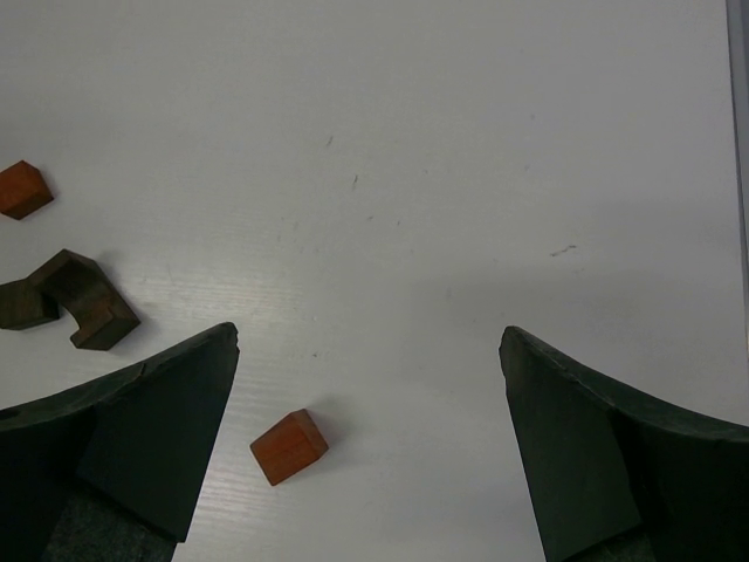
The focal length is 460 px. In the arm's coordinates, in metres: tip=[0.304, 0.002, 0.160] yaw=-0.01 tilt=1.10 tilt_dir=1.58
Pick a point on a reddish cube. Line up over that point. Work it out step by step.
Reddish cube: at (23, 189)
Where the gripper would land: (386, 360)
Offset right in the image ≈ -0.248 m
Offset up in the image ≈ 0.114 m
Image right, in the arm's axes = (cos(yaw), sin(yaw)) = (cos(-0.01), sin(-0.01)) = (1.000, -0.010)
Image up, in the arm's axes = (-sin(yaw), cos(yaw)) = (0.010, 1.000)
Move = offset right · image right + offset up · image up = -0.248 · (1.000, -0.010) + 0.114 · (0.010, 1.000) = (-0.247, 0.116) m
Goal = tip + move = (0.304, 0.002) + (-0.247, 0.116) = (0.057, 0.118) m
Length of the move = √((-0.247)² + 0.116²) = 0.273 m
Lined up before the move (within 0.02 m)? 0.273 ≥ 0.02, so no
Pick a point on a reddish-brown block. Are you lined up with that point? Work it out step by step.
Reddish-brown block: at (288, 445)
Where the gripper would land: (386, 360)
Offset right in the image ≈ -0.055 m
Offset up in the image ≈ -0.050 m
Image right, in the arm's axes = (cos(yaw), sin(yaw)) = (cos(-0.01), sin(-0.01)) = (1.000, -0.010)
Image up, in the arm's axes = (-sin(yaw), cos(yaw)) = (0.010, 1.000)
Move = offset right · image right + offset up · image up = -0.055 · (1.000, -0.010) + (-0.050) · (0.010, 1.000) = (-0.056, -0.049) m
Goal = tip + move = (0.304, 0.002) + (-0.056, -0.049) = (0.248, -0.047) m
Length of the move = √((-0.056)² + (-0.049)²) = 0.074 m
Lined up (within 0.02 m)? 0.074 ≥ 0.02, so no
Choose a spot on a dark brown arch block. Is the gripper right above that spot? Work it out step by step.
Dark brown arch block: at (83, 301)
Where the gripper would land: (386, 360)
Offset right in the image ≈ -0.195 m
Offset up in the image ≈ 0.036 m
Image right, in the arm's axes = (cos(yaw), sin(yaw)) = (cos(-0.01), sin(-0.01)) = (1.000, -0.010)
Image up, in the arm's axes = (-sin(yaw), cos(yaw)) = (0.010, 1.000)
Move = offset right · image right + offset up · image up = -0.195 · (1.000, -0.010) + 0.036 · (0.010, 1.000) = (-0.195, 0.038) m
Goal = tip + move = (0.304, 0.002) + (-0.195, 0.038) = (0.109, 0.040) m
Length of the move = √((-0.195)² + 0.038²) = 0.199 m
Lined up (within 0.02 m)? 0.199 ≥ 0.02, so no
